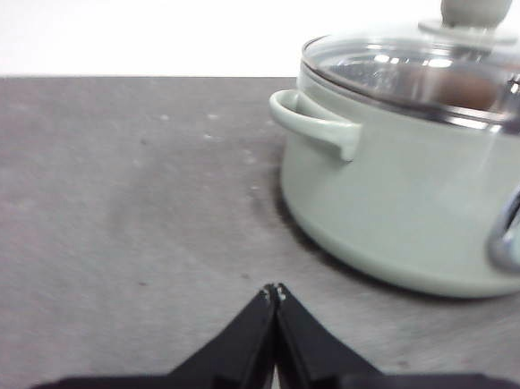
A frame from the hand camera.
Measure the sideways offset of the steamer seen at column 411, row 188 from the jaws. Report lengths in inches. Count right as positive.
=> 3.2
distance camera the steamer seen at column 411, row 188
Report lengths in inches.
=> 9.7
